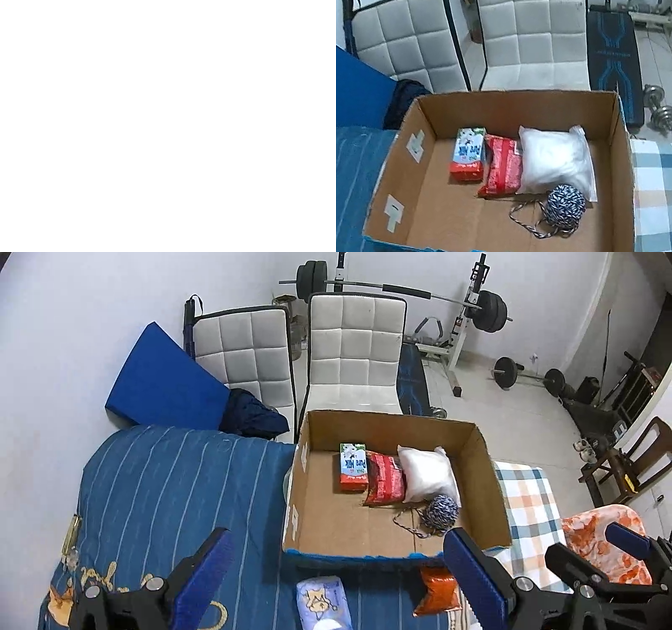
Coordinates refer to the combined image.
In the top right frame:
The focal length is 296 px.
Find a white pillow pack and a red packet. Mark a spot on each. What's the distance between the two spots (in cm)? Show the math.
White pillow pack: pixel (557, 162), depth: about 39.9 cm
Red packet: pixel (502, 171), depth: about 43.2 cm
Difference in the image plane: about 8.1 cm
Depth difference = 43.2 - 39.9 = 3.3 cm
Distance = sqrt(difference in the image plane^2 + depth difference^2) = sqrt(8.1^2 + 3.3^2) = 8.7 cm
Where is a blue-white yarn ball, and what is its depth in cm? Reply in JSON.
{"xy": [566, 205], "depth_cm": 37.3}
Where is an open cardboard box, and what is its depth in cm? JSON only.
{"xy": [397, 174], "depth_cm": 39.1}
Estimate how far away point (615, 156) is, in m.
0.424
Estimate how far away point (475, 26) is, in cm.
181.3
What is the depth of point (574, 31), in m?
0.959
